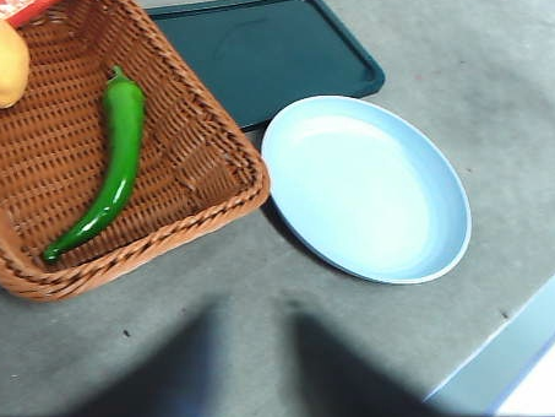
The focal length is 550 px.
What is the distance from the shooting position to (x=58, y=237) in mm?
372

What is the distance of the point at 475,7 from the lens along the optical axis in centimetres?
79.5

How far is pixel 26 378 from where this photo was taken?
0.326 m

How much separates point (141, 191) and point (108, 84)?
0.293 feet

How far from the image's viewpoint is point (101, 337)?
0.354 meters

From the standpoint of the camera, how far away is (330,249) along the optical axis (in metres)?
0.456

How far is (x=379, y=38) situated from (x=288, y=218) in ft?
1.058

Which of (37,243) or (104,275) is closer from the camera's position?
(104,275)

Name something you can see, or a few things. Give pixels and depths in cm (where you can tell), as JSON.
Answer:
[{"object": "brown wicker basket", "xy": [159, 220]}, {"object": "pepper", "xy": [112, 155], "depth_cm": 39.5}, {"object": "dark flat tray", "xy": [264, 50], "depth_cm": 57.2}]

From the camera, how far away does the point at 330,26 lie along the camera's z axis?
25.17 inches

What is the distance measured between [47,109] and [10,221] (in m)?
0.107

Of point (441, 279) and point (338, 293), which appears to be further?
point (441, 279)

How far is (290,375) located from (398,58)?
60.5 centimetres

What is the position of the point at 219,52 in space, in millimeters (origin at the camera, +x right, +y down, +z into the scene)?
(-57, -155, 547)

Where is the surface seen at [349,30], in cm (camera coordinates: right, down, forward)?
(8.4, -20.9, 65.2)

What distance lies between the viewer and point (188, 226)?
1.147 feet

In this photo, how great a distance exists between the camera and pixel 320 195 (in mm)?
488

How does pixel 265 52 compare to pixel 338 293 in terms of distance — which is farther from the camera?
pixel 265 52
